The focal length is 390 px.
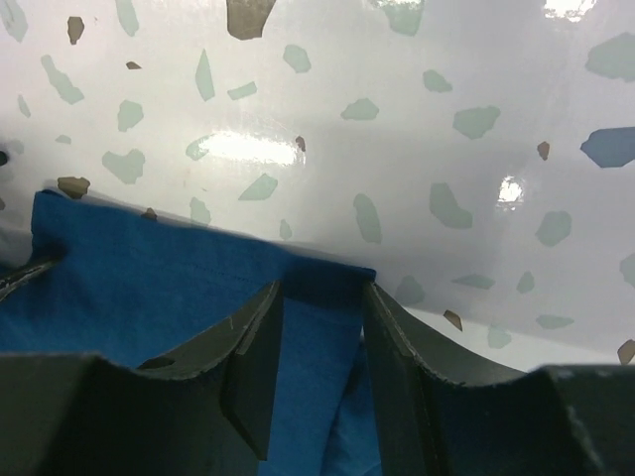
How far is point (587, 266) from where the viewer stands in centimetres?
12.1

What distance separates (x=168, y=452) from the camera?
0.172 feet

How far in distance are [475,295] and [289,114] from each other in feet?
0.293

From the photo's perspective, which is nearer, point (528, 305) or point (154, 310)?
point (528, 305)

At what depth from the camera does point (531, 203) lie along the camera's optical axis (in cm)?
11.7

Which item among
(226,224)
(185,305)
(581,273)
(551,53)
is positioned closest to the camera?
(551,53)

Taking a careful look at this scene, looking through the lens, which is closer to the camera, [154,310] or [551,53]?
[551,53]

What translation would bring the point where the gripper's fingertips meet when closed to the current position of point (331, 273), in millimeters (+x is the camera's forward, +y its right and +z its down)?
(1, 4, -7)

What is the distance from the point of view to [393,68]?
110 millimetres

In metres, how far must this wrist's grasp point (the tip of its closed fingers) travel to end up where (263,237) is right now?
0.031

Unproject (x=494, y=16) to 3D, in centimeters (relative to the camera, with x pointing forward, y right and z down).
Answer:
(9.6, 4.2, -5.7)

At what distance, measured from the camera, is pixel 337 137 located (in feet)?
0.409

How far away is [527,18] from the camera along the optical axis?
95 millimetres

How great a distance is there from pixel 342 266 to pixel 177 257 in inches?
2.95

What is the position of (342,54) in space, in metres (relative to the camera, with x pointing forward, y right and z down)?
(0.112, 0.005, -0.055)

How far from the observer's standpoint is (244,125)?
0.433ft

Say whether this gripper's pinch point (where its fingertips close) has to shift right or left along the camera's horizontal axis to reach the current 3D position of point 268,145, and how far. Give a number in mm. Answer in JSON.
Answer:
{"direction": "left", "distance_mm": 18}

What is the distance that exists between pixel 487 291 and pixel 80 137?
168 millimetres

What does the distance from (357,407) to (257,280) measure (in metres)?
0.068

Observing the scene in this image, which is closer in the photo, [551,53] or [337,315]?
[551,53]

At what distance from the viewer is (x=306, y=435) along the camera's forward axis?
0.175 m

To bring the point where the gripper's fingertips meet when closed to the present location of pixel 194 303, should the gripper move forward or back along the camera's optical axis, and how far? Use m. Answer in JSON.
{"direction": "forward", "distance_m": 0.026}

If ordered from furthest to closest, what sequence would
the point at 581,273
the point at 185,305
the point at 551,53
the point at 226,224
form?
the point at 185,305, the point at 226,224, the point at 581,273, the point at 551,53

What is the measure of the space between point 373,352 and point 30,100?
6.50 inches

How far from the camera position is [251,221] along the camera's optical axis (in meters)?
0.152

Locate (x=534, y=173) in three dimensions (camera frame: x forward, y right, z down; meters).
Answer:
(0.112, 0.060, -0.021)

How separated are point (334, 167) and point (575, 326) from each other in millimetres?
99
